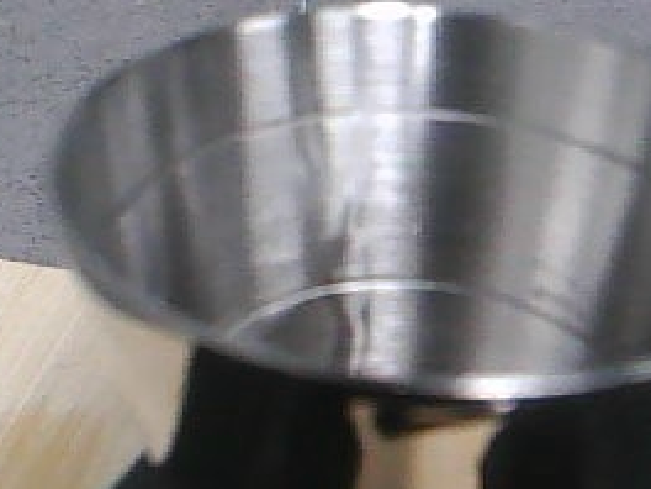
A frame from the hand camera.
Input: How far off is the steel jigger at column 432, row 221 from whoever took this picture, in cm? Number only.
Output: 12.5
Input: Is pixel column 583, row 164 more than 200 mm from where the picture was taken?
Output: No.
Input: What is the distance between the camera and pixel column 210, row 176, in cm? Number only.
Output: 11.1
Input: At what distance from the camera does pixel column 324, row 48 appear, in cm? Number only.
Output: 11.5
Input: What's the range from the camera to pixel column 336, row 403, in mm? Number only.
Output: 66
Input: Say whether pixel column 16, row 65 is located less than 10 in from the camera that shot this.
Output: No.
